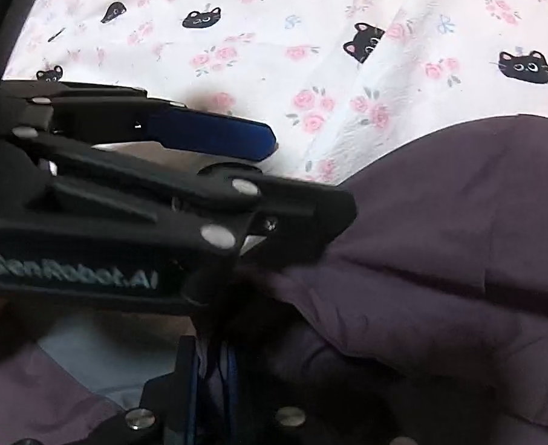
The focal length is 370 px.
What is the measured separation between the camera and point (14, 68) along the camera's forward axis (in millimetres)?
317

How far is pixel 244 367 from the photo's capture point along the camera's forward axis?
97 mm

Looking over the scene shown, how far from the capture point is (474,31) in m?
0.17

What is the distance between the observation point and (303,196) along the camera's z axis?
0.11 m

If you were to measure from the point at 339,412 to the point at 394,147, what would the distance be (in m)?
0.10

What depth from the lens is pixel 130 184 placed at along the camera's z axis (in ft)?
0.27

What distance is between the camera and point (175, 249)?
0.06 metres

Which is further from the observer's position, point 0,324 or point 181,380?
point 0,324

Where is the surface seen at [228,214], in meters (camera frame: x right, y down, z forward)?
(-0.011, -0.002, 0.087)

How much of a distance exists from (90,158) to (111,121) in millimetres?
57

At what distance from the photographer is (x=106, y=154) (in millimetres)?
82

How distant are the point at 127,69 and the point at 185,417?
0.23m

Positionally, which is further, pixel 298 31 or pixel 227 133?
pixel 298 31

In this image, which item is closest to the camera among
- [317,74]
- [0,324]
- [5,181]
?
[5,181]

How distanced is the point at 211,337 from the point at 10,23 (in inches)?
4.53

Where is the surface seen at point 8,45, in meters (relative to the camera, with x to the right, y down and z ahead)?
(-0.076, -0.056, 0.084)

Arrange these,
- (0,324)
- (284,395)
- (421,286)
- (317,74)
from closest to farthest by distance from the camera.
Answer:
(284,395) → (421,286) → (0,324) → (317,74)

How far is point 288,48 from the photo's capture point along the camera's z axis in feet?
0.65

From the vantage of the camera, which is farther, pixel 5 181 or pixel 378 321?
pixel 378 321

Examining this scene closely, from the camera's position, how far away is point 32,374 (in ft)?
0.42

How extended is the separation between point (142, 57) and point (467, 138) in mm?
210

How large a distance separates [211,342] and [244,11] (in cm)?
21.7

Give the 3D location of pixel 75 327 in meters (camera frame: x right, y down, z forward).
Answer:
(-0.081, 0.043, 0.136)
